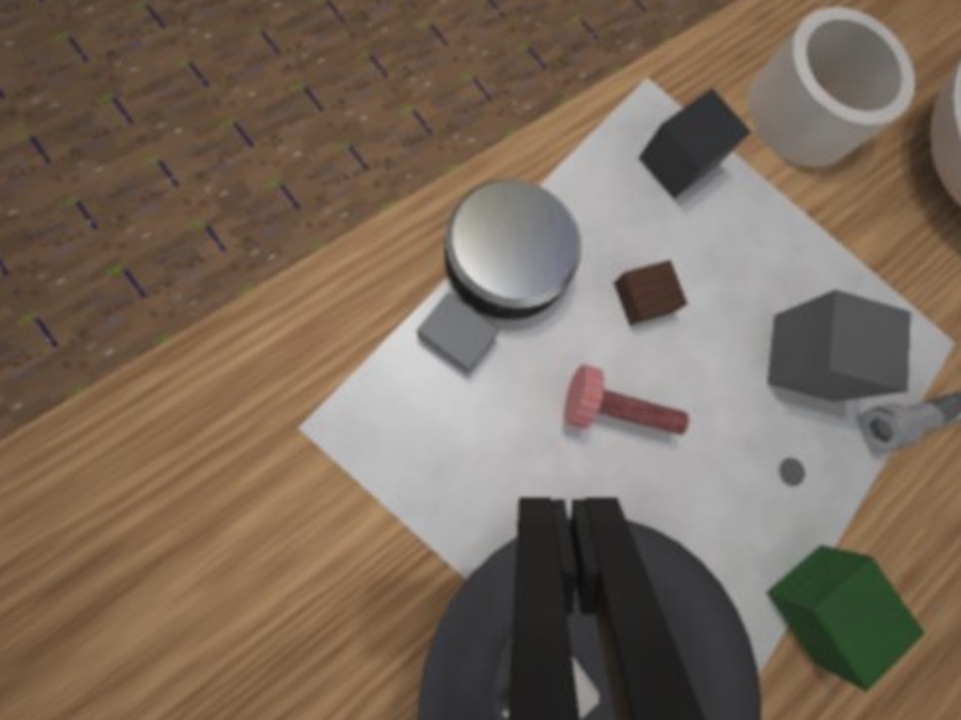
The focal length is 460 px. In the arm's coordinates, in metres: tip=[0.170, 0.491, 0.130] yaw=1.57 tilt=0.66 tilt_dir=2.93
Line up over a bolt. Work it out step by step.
Bolt: pixel (633, 409)
Spot straight below the gripper: (469, 475)
Error right in the image ≈ 0.097 m
Error up in the image ≈ 0.039 m
Image right, in the arm's axes = (cos(yaw), sin(yaw)) = (cos(1.57), sin(1.57)) = (0.001, 1.000)
Image up, in the arm's axes = (-sin(yaw), cos(yaw)) = (-1.000, 0.001)
Move = error right × image right + error up × image up = 0.097 × (0.001, 1.000) + 0.039 × (-1.000, 0.001) = (-0.039, 0.097) m
New position = tip + move = (0.170, 0.491) + (-0.039, 0.097) = (0.131, 0.588) m
Length of the move = √((-0.039)² + 0.097²) = 0.105 m
Lined up before moving (within 0.02 m)? 0.105 ≥ 0.02, so no
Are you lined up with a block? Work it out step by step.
Block: pixel (457, 333)
Spot straight below the gripper: (469, 475)
Error right in the image ≈ -0.010 m
Error up in the image ≈ 0.085 m
Image right, in the arm's axes = (cos(yaw), sin(yaw)) = (cos(1.57), sin(1.57)) = (0.001, 1.000)
Image up, in the arm's axes = (-sin(yaw), cos(yaw)) = (-1.000, 0.001)
Move = error right × image right + error up × image up = -0.010 × (0.001, 1.000) + 0.085 × (-1.000, 0.001) = (-0.085, -0.010) m
New position = tip + move = (0.170, 0.491) + (-0.085, -0.010) = (0.085, 0.481) m
Length of the move = √((-0.085)² + (-0.010)²) = 0.086 m
Lined up (within 0.02 m)? 0.086 ≥ 0.02, so no
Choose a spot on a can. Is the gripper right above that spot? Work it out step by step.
Can: pixel (511, 249)
Spot straight below the gripper: (469, 475)
Error right in the image ≈ 0.022 m
Error up in the image ≈ 0.134 m
Image right, in the arm's axes = (cos(yaw), sin(yaw)) = (cos(1.57), sin(1.57)) = (0.001, 1.000)
Image up, in the arm's axes = (-sin(yaw), cos(yaw)) = (-1.000, 0.001)
Move = error right × image right + error up × image up = 0.022 × (0.001, 1.000) + 0.134 × (-1.000, 0.001) = (-0.134, 0.022) m
New position = tip + move = (0.170, 0.491) + (-0.134, 0.022) = (0.036, 0.513) m
Length of the move = √((-0.134)² + 0.022²) = 0.136 m
Lined up (within 0.02 m)? 0.136 ≥ 0.02, so no
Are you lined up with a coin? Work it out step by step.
Coin: pixel (791, 472)
Spot straight below the gripper: (469, 475)
Error right in the image ≈ 0.218 m
Error up in the image ≈ 0.001 m
Image right, in the arm's axes = (cos(yaw), sin(yaw)) = (cos(1.57), sin(1.57)) = (0.001, 1.000)
Image up, in the arm's axes = (-sin(yaw), cos(yaw)) = (-1.000, 0.001)
Move = error right × image right + error up × image up = 0.218 × (0.001, 1.000) + 0.001 × (-1.000, 0.001) = (-0.001, 0.218) m
New position = tip + move = (0.170, 0.491) + (-0.001, 0.218) = (0.169, 0.709) m
Length of the move = √((-0.001)² + 0.218²) = 0.218 m
Lined up (within 0.02 m)? 0.218 ≥ 0.02, so no
